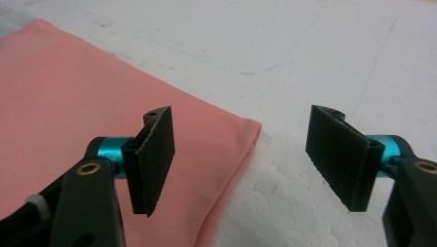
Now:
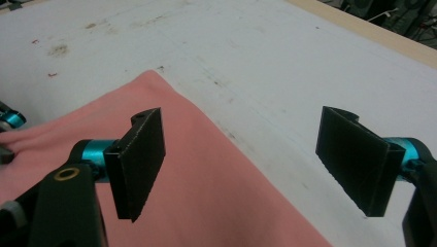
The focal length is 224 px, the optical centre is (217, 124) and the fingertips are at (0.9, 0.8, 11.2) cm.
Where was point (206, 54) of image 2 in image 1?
[95, 9]
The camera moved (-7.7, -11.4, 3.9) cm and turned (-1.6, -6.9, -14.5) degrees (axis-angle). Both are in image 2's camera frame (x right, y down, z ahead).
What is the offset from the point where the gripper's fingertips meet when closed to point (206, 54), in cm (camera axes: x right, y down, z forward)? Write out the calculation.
Match in image 1: (95, 9)
Lens distortion: small
Corrected for the turn = (95, 9) rotated by (1.6, 6.9, 14.5) degrees = (158, -16)
Shift in y = -16 - 54 = -70 px
Pixels from centre = -16 - 124 = -140 px
Depth = (focal length · move down - pixels from centre · move ahead) / shift = (224 · (-11.4) - (-140) · 3.9) / (-70) = (-2553.6 - (-546)) / (-70) = -2007.6 / (-70) = 28.7 cm
Right of the camera = (x - centre x) · depth / focal length = (206 - 217) · 28.7 / 224 = -1.4 cm
Down from the camera = (y - centre y) · depth / focal length = (54 - 124) · 28.7 / 224 = -9.0 cm
Offset = (right, down, depth) - fingertips = (-1.4, -9.0, 28.7) - (0.9, 0.8, 11.2) = (-2.3, -9.8, 17.5) cm
Would the fingertips close on that exact spot? no
